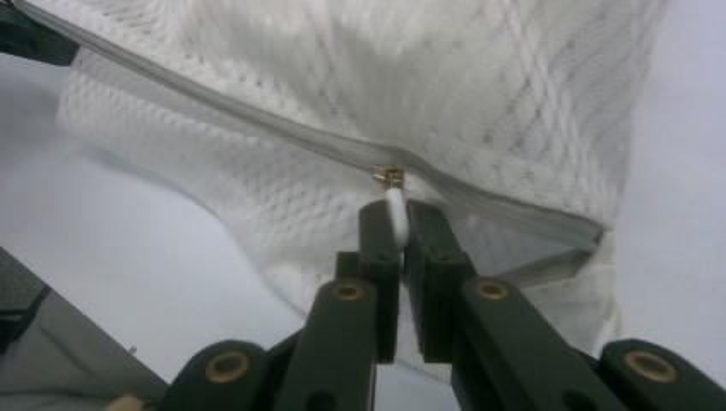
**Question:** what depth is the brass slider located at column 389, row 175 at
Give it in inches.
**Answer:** around 4.4 in

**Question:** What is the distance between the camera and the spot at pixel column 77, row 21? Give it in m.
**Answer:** around 0.144 m

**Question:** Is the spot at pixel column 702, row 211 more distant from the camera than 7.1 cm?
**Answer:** yes

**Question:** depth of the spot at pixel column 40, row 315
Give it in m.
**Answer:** around 0.305 m

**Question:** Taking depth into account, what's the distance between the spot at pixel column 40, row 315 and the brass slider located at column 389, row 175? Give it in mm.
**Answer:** around 350 mm

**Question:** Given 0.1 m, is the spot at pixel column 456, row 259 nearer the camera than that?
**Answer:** yes

